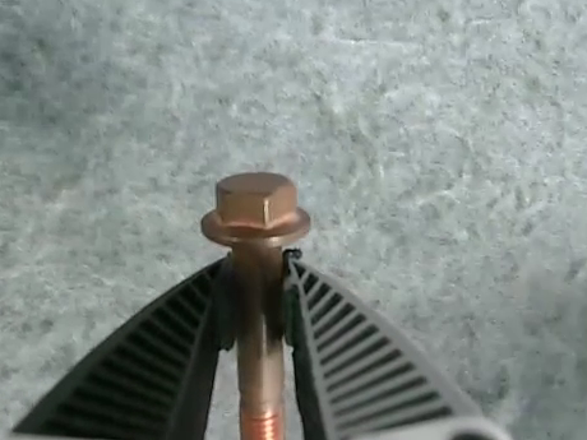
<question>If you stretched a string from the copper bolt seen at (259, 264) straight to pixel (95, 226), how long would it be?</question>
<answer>107 mm</answer>
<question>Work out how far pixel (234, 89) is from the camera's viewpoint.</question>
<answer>227 mm</answer>
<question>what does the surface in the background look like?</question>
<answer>mottled grey-green</answer>
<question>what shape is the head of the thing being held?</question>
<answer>hexagonal, with a round flange</answer>
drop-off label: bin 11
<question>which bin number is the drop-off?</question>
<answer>the drop-off is bin 11.</answer>
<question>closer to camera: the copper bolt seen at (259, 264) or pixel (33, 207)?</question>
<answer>the copper bolt seen at (259, 264)</answer>
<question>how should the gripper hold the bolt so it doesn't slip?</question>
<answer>keep a firm grip on the shank</answer>
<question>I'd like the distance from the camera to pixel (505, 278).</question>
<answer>256 mm</answer>
